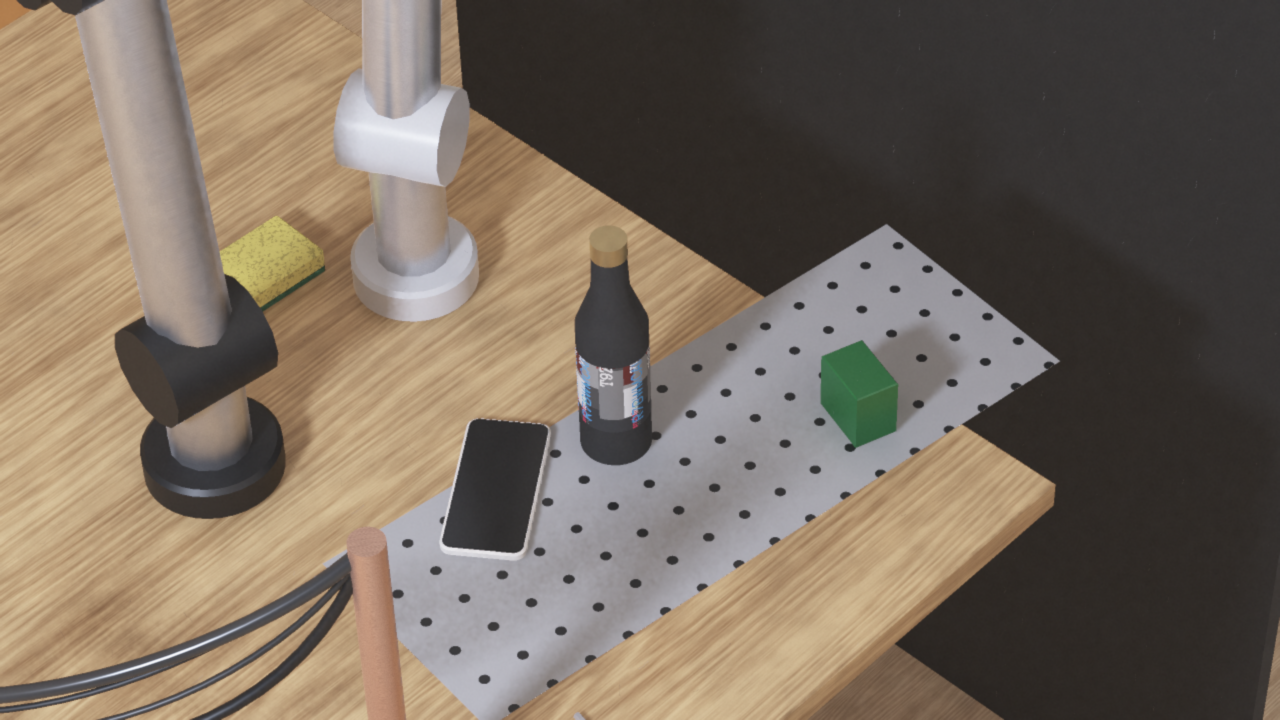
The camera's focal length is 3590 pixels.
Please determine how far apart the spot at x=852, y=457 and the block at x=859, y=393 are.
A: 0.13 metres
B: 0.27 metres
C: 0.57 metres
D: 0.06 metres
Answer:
D: 0.06 metres
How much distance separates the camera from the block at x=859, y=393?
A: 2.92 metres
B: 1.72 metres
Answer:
A: 2.92 metres
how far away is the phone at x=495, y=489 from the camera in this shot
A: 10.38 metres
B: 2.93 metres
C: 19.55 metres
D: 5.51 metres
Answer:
B: 2.93 metres
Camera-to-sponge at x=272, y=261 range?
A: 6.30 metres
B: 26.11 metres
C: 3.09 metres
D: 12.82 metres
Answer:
C: 3.09 metres
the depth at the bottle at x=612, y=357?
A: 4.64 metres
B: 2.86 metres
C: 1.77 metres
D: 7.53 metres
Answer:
B: 2.86 metres
